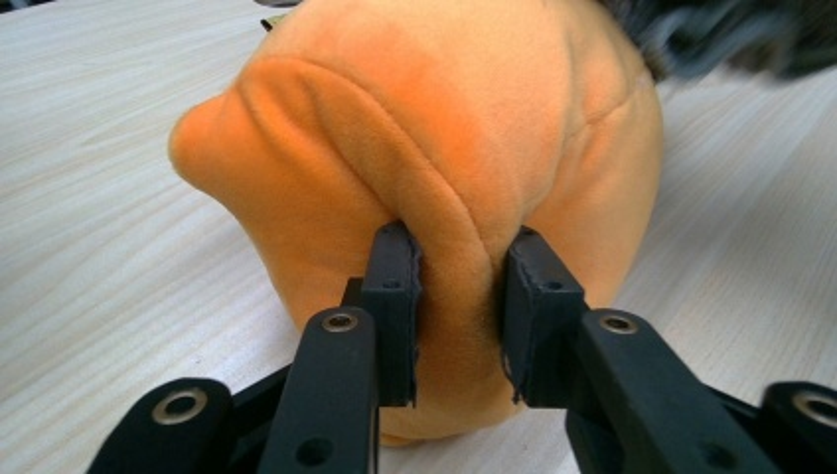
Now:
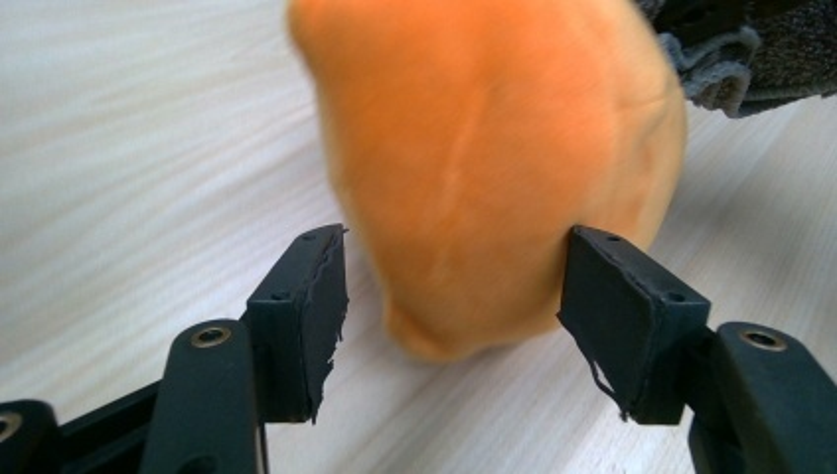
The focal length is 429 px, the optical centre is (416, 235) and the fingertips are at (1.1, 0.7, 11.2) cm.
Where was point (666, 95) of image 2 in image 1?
[631, 100]
